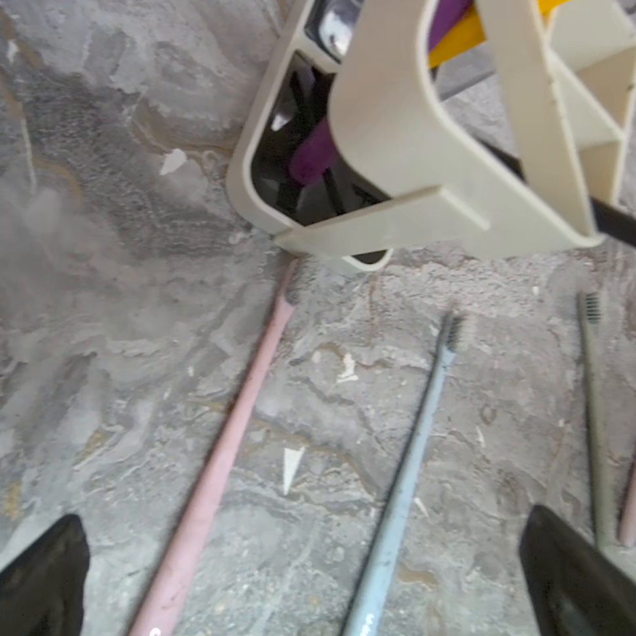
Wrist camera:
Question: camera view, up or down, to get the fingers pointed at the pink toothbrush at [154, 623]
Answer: Down.

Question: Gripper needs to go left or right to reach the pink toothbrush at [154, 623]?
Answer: Left.

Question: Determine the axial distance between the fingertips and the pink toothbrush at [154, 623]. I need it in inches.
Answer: 1.1 inches.

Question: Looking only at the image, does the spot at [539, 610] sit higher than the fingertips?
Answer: No.

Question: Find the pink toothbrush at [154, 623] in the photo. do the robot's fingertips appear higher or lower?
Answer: Higher.

